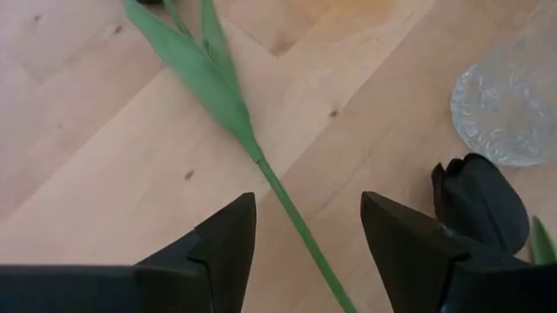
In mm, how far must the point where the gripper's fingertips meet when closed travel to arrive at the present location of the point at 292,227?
41

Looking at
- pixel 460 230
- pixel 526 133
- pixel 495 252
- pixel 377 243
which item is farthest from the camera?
pixel 526 133

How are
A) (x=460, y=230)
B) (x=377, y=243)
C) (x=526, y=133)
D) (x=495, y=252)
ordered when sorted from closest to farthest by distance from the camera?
1. (x=495, y=252)
2. (x=377, y=243)
3. (x=460, y=230)
4. (x=526, y=133)

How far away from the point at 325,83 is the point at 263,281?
0.114 m

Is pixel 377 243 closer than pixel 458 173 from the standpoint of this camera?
Yes

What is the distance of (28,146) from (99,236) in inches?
2.59

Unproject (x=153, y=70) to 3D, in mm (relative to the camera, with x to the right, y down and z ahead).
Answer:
(-75, -52, 165)

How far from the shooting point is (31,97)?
160 millimetres

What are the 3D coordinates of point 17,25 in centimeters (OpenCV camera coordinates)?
(-16.0, -8.1, 17.0)

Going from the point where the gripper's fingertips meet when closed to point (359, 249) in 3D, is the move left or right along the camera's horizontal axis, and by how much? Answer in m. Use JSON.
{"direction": "right", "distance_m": 0.031}

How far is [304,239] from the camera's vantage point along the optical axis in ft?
0.476

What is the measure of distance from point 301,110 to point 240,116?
3.5cm

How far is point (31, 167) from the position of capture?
150 millimetres

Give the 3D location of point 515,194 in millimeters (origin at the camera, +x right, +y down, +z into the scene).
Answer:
(108, 16, 129)

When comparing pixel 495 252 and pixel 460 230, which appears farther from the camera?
pixel 460 230

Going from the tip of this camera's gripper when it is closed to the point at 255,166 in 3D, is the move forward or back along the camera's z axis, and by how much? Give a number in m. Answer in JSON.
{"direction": "forward", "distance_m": 0.044}

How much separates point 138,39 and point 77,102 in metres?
0.051

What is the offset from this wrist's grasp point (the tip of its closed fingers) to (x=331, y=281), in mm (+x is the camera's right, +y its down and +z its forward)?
(15, 42, 31)

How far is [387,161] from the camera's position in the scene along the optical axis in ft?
0.510

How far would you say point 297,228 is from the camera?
0.146 meters

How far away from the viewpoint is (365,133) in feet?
0.521

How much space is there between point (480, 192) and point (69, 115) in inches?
8.53

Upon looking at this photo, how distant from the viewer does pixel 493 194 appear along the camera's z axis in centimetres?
12.7

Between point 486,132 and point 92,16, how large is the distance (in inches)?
9.70

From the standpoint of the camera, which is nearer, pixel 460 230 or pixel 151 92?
pixel 460 230

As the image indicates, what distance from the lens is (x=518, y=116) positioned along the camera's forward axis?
163 millimetres

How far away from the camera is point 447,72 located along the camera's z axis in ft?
0.553
